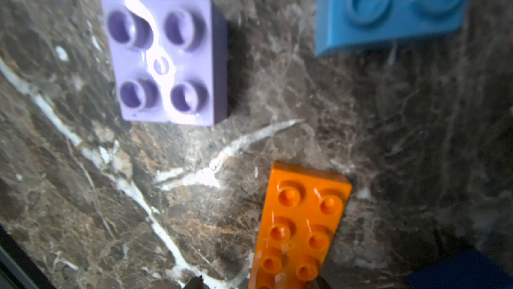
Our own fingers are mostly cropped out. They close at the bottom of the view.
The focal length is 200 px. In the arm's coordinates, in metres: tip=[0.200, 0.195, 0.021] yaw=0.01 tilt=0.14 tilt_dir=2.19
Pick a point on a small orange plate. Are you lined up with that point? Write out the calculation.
Small orange plate: at (301, 233)
Where the gripper would land: (253, 285)
Error right in the image ≈ 0.020 m
Error up in the image ≈ 0.029 m
Image right, in the arm's axes = (cos(yaw), sin(yaw)) = (cos(0.01), sin(0.01)) = (1.000, 0.010)
Image up, in the arm's axes = (-sin(yaw), cos(yaw)) = (-0.010, 1.000)
Move = error right * image right + error up * image up = 0.020 * (1.000, 0.010) + 0.029 * (-0.010, 1.000) = (0.020, 0.029) m
Target = tip + move = (0.200, 0.195) + (0.020, 0.029) = (0.220, 0.224) m
Length of the move = sqrt(0.020^2 + 0.029^2) = 0.035 m
Lined up (within 0.02 m)? 0.035 >= 0.02, so no
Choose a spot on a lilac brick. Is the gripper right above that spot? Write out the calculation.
Lilac brick: at (165, 60)
Where the gripper would land: (253, 285)
Error right in the image ≈ -0.026 m
Error up in the image ≈ 0.089 m
Image right, in the arm's axes = (cos(yaw), sin(yaw)) = (cos(0.01), sin(0.01)) = (1.000, 0.010)
Image up, in the arm's axes = (-sin(yaw), cos(yaw)) = (-0.010, 1.000)
Move = error right * image right + error up * image up = -0.026 * (1.000, 0.010) + 0.089 * (-0.010, 1.000) = (-0.027, 0.089) m
Target = tip + move = (0.200, 0.195) + (-0.027, 0.089) = (0.173, 0.284) m
Length of the move = sqrt((-0.027)^2 + 0.089^2) = 0.093 m
Lined up (within 0.02 m)? 0.093 >= 0.02, so no
